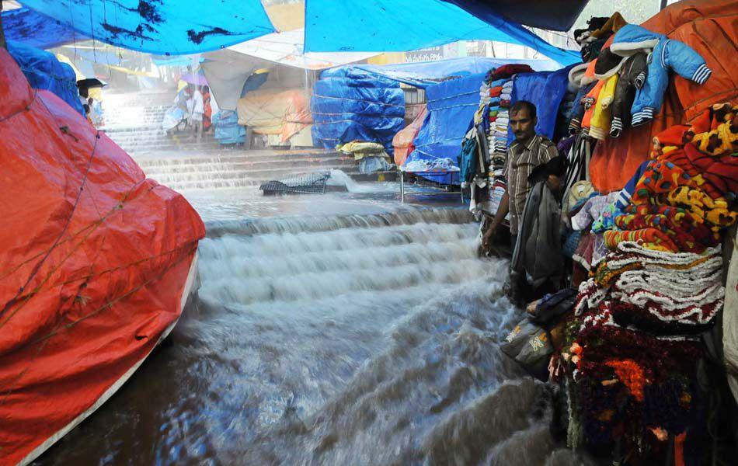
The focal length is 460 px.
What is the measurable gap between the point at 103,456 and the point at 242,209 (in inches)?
206

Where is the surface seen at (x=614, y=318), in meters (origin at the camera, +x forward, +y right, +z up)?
(2.20, 1.17, -0.40)

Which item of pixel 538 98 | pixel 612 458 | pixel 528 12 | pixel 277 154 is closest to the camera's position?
pixel 612 458

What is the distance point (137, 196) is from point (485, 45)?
22.7 metres

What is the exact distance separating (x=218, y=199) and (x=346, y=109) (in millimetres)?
5428

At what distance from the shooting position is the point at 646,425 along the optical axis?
1.98 metres

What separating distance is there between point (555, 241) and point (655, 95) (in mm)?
1344

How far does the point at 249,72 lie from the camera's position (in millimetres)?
13969

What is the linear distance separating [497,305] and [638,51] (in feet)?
8.67

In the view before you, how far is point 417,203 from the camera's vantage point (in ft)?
25.3

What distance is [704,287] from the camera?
199 cm

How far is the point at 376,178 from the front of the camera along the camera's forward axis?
11.4 meters

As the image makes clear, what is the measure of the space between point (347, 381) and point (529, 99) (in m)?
3.41

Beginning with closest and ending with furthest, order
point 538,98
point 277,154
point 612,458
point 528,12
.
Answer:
1. point 612,458
2. point 538,98
3. point 528,12
4. point 277,154

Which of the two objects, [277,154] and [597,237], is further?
[277,154]

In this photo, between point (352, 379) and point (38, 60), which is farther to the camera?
point (38, 60)

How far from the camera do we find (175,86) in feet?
85.7

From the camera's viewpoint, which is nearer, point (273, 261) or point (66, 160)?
point (66, 160)

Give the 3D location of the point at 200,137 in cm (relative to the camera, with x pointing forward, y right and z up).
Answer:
(1698, -620, 352)

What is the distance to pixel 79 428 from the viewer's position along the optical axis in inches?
102

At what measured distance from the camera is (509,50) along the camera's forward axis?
20.9m

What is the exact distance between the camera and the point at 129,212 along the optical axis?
3.02m

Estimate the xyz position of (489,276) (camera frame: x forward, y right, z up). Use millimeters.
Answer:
(5516, 1440, -523)
